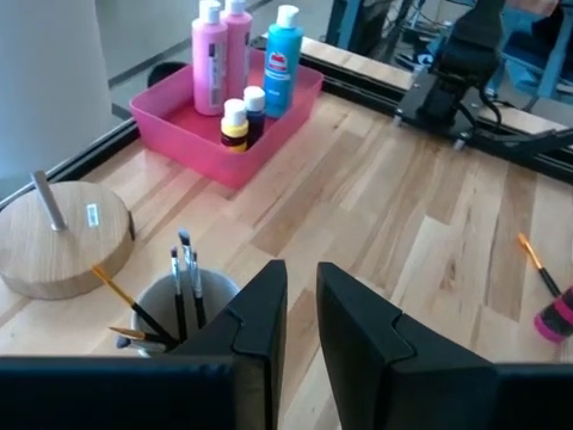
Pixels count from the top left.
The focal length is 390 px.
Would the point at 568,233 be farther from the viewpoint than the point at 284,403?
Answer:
Yes
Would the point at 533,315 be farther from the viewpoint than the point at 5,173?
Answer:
Yes
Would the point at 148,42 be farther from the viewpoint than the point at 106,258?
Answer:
Yes
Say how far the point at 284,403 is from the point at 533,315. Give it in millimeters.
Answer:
~299 millimetres
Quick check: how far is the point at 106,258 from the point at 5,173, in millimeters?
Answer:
~149 millimetres
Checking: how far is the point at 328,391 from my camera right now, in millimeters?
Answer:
~353 millimetres
